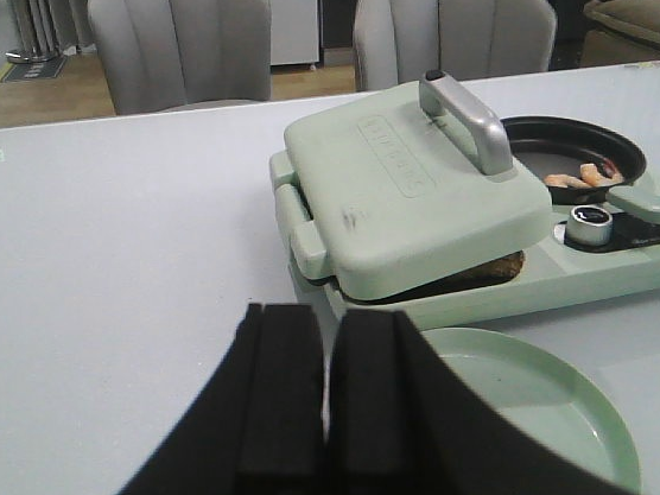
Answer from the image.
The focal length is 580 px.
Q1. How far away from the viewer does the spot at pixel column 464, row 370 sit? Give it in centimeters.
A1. About 43.4cm

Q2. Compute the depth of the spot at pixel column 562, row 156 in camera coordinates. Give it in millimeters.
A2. About 617mm

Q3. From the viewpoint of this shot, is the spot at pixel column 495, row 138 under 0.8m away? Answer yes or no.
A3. Yes

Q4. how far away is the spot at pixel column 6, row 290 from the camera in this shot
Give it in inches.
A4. About 21.1in

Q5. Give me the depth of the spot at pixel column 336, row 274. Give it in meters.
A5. About 0.418m

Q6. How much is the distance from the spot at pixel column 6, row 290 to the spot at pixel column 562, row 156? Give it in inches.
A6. About 22.1in

